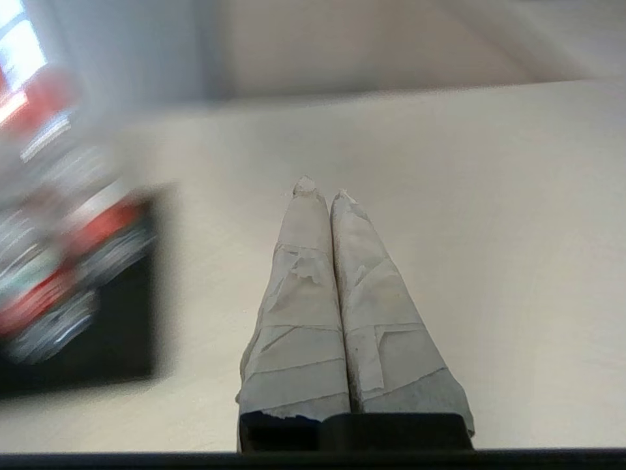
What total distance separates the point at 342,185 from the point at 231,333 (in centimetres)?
24.7

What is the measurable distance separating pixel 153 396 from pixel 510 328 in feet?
1.166

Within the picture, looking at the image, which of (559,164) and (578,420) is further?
(559,164)

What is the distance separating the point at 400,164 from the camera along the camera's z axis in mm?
592

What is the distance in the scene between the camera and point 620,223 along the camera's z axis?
1.828 feet

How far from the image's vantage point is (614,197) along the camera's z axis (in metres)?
0.587

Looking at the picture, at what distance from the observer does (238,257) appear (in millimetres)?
460

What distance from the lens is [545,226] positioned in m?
0.540

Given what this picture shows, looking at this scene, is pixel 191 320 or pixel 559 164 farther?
pixel 559 164

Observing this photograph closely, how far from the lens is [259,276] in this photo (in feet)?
1.468

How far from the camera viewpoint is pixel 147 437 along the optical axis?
13.10 inches

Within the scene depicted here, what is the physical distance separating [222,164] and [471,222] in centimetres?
32.8

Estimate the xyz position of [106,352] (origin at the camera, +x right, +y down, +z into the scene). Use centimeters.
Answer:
(-18.9, 10.8, 37.3)

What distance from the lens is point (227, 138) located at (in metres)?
0.587

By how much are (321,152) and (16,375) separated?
433 millimetres

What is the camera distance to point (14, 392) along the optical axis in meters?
0.340

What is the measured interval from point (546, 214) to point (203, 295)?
44.3 cm

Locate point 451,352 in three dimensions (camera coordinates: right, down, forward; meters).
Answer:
(0.135, 0.115, 0.416)

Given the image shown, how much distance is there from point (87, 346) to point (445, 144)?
0.534 metres

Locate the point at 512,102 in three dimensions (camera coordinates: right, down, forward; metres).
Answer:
(0.337, -0.224, 0.724)

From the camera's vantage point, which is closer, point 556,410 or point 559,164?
point 556,410
